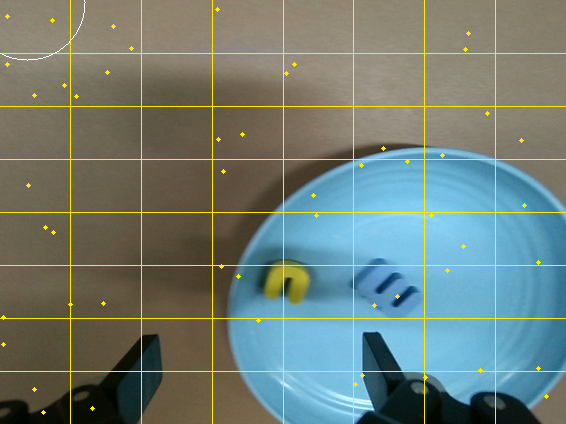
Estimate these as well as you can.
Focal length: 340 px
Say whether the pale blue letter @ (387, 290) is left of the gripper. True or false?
false
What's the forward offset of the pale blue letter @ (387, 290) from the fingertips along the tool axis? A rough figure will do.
approx. 36 mm
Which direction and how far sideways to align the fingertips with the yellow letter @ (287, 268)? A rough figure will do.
12 mm to the right
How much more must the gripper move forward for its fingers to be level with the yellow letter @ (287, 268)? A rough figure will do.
approx. 34 mm
